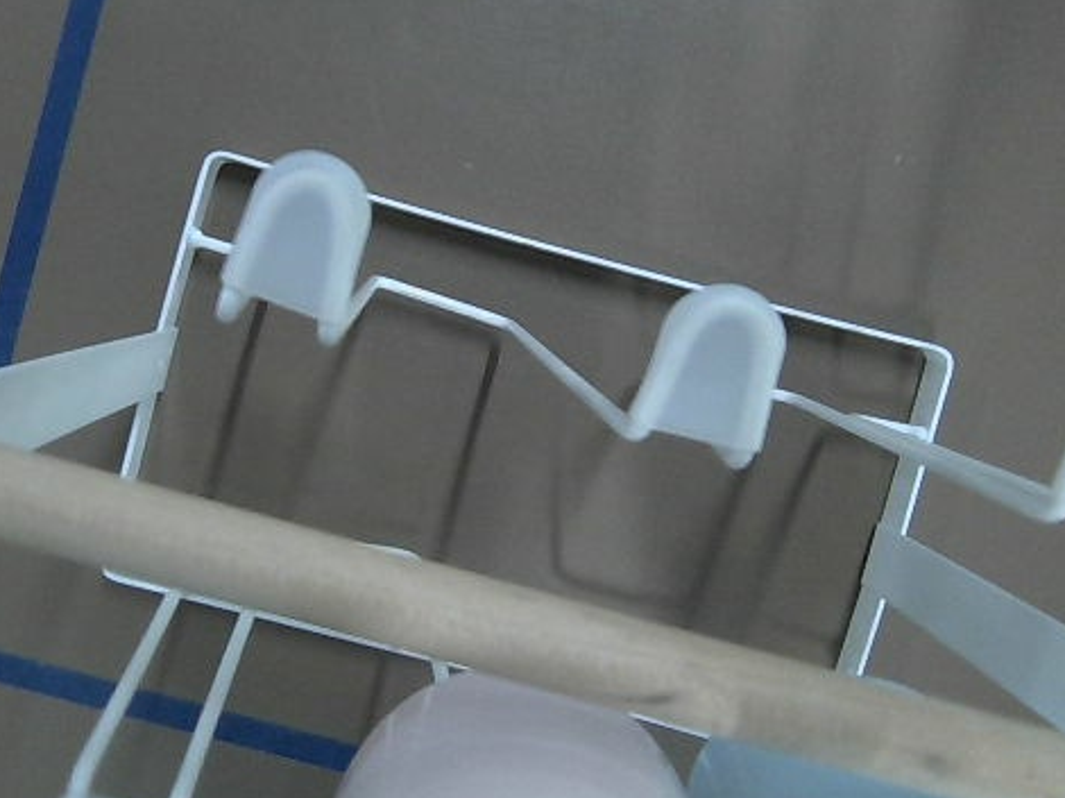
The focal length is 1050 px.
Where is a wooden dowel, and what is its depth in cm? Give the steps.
Pixel: (46, 504)
Edge pixels: (515, 679), (539, 592)
Span in the image = √((539 − 515)² + (679 − 592)²) = 90 px
Real span ≈ 1.3 cm
Distance = focal length × real span / span in the image = 1050 × 1.3 / 90 = 15.2 cm
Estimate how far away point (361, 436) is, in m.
0.321
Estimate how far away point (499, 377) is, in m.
0.320
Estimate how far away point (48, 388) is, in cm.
21.2
